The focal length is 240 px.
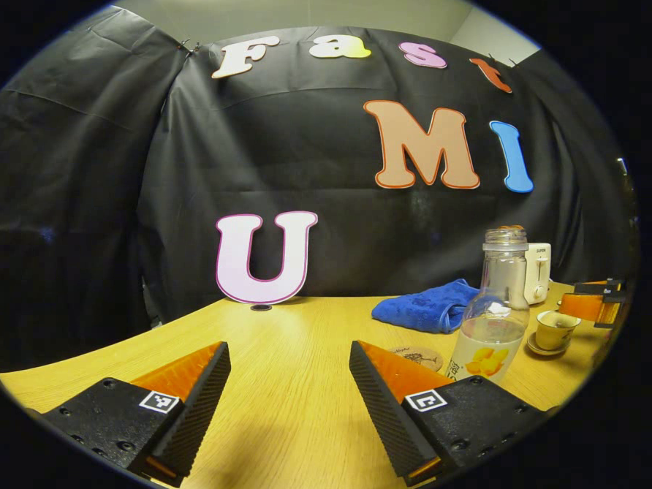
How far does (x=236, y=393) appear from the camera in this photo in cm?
19.9

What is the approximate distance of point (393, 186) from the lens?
64.6 centimetres

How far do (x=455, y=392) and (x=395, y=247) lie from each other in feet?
2.146

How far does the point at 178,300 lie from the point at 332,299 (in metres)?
0.517

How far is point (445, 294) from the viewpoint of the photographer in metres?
0.531

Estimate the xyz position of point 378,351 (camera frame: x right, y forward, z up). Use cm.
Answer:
(3.4, 12.7, -7.3)

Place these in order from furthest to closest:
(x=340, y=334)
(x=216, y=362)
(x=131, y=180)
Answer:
(x=131, y=180)
(x=340, y=334)
(x=216, y=362)

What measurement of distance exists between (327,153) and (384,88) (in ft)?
1.170

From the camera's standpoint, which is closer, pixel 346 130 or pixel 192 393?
pixel 192 393

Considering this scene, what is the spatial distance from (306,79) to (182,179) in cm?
59.8

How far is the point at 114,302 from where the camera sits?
49.8cm

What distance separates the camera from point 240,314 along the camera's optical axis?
509 millimetres

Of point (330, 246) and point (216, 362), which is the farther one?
point (330, 246)

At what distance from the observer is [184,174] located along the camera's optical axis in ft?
2.161

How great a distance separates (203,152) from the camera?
0.682 metres

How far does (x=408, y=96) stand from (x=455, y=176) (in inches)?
13.53

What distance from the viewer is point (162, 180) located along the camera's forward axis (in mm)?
637

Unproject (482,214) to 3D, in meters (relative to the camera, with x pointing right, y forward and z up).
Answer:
(0.540, 0.664, 0.111)

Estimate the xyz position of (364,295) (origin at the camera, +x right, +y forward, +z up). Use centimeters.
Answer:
(12.6, 72.6, -18.4)

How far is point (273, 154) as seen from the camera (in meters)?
0.687

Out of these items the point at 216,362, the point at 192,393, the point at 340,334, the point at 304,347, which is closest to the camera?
the point at 192,393

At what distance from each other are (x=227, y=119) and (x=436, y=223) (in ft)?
2.690

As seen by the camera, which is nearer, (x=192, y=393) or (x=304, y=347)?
(x=192, y=393)
